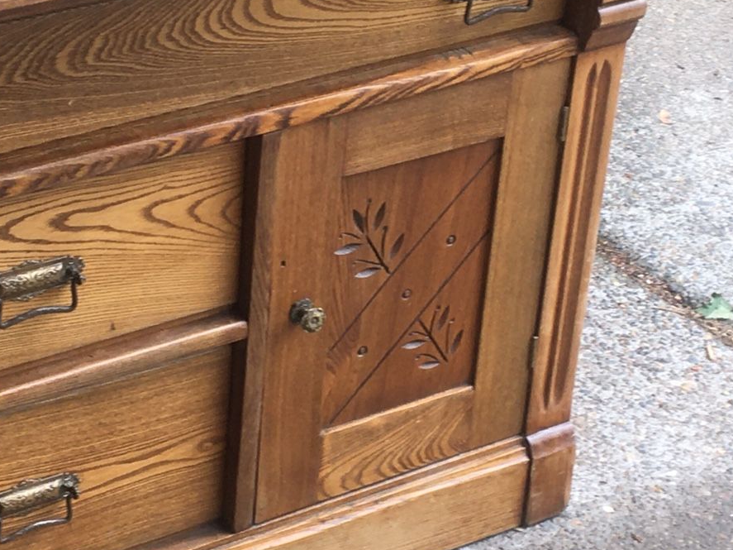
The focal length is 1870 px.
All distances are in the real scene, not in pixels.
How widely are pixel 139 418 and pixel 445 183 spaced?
0.50m

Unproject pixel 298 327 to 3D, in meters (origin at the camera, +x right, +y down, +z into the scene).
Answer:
(-0.09, 0.07, 2.38)

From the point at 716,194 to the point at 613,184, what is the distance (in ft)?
0.63

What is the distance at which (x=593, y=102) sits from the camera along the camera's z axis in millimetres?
2503

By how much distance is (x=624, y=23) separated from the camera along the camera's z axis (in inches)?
95.7

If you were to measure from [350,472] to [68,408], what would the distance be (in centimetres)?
48

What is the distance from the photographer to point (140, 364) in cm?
228

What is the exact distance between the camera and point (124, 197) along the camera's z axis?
2.15 metres

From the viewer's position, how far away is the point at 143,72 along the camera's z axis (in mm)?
2078

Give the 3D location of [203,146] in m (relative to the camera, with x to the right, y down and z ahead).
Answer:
(-0.19, -0.15, 2.17)

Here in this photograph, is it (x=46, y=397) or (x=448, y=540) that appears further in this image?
(x=448, y=540)

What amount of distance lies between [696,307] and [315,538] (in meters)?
1.06

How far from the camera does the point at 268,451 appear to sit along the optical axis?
246 cm

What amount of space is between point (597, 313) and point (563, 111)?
879 millimetres

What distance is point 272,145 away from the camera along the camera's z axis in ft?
7.29

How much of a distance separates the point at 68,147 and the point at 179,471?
540mm

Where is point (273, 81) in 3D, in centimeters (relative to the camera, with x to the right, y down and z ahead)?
(-11, -23, 219)

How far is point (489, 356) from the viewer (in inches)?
104

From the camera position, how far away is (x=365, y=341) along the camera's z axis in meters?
2.48

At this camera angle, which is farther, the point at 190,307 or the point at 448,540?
the point at 448,540
